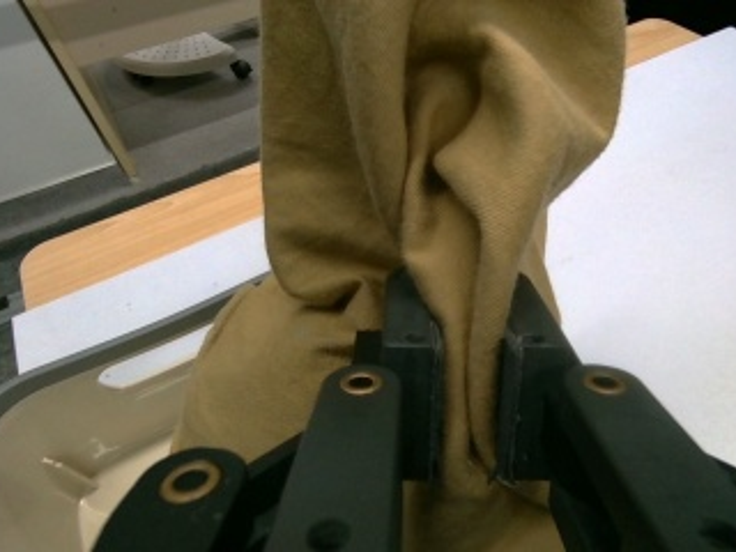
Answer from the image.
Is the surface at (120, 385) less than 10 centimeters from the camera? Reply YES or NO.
NO
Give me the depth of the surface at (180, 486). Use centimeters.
6.2
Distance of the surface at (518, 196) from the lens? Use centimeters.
7.7
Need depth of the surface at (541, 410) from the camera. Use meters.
0.078
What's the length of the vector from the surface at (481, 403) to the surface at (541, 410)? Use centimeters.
1.1
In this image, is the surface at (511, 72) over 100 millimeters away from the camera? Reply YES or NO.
NO
